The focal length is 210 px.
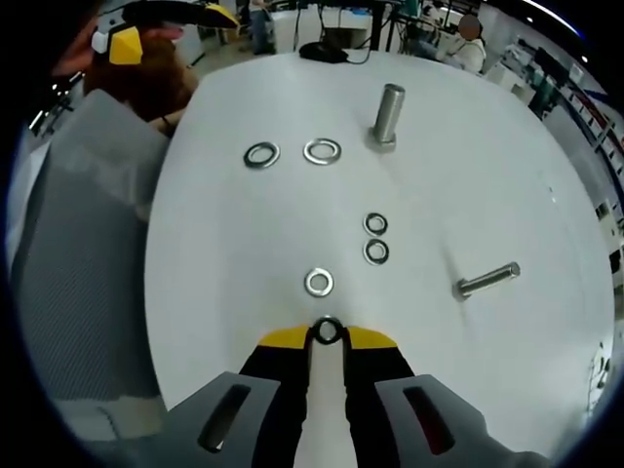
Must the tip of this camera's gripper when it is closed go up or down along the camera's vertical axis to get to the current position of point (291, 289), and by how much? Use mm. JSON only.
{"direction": "up", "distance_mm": 28}

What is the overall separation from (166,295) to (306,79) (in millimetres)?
341

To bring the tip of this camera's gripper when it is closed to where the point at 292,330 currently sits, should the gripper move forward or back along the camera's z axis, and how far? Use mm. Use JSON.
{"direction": "back", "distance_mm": 26}

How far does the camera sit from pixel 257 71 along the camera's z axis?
0.936ft

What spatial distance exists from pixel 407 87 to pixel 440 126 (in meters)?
0.12

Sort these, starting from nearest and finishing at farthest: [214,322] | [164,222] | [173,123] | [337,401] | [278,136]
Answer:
[337,401] < [214,322] < [164,222] < [278,136] < [173,123]

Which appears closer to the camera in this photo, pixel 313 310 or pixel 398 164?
pixel 313 310

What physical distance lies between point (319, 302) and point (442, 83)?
485 mm

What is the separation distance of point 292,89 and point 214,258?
0.26 meters

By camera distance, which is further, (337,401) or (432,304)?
(432,304)

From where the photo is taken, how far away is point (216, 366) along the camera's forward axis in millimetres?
110

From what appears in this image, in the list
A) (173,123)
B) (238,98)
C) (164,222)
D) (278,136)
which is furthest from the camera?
(173,123)

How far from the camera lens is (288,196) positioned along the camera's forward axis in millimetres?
163

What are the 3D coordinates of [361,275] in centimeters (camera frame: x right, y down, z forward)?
(2.8, 2.5, 13.7)

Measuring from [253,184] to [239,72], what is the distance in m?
0.33

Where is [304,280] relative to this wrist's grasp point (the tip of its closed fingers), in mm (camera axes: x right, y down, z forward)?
(-14, -34, 10)

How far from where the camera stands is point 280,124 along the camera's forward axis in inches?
8.01

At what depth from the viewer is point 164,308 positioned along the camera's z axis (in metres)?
0.12

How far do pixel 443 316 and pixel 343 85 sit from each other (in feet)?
1.04

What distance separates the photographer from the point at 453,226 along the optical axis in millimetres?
151

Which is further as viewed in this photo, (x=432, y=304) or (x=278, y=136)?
(x=278, y=136)

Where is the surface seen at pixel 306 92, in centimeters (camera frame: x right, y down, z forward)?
(-1.8, -20.4, 23.6)

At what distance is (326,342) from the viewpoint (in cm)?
11.9

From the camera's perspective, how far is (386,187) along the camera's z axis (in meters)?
0.17

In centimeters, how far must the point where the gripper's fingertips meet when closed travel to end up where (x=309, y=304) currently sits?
2.2

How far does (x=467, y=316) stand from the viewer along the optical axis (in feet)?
0.40

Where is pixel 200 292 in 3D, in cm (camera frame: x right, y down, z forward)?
(-8.8, 4.1, 13.1)
